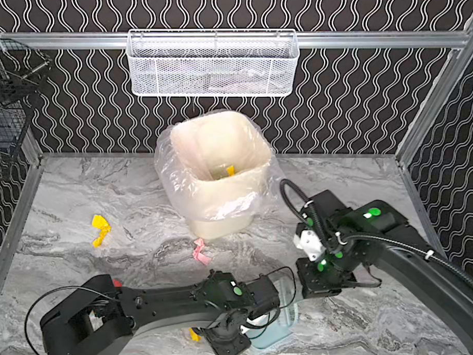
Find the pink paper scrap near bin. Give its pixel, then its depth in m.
(200, 245), 1.000 m
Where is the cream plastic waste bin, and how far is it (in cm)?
(223, 158), 104.0 cm
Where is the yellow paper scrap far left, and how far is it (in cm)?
(98, 221), 105.9 cm
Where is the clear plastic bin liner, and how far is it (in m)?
(212, 166), 1.059 m
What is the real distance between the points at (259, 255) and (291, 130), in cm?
43.1
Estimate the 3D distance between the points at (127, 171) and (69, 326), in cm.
75.0
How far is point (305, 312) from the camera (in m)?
0.913
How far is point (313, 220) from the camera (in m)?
0.651
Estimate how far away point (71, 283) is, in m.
0.959
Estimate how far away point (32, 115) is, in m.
1.150
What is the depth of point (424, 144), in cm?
117.7
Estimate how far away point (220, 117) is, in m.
0.947
